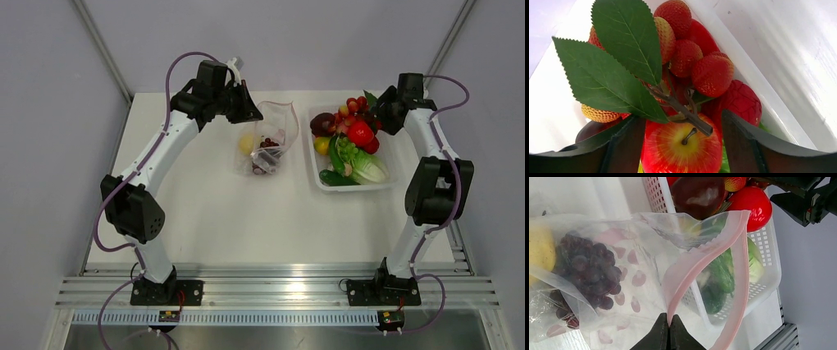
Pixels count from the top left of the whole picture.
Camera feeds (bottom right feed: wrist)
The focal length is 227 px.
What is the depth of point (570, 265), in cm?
30.3
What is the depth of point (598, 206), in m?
0.378
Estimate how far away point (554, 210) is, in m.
0.339
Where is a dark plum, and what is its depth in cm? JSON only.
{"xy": [697, 190], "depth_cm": 33.2}
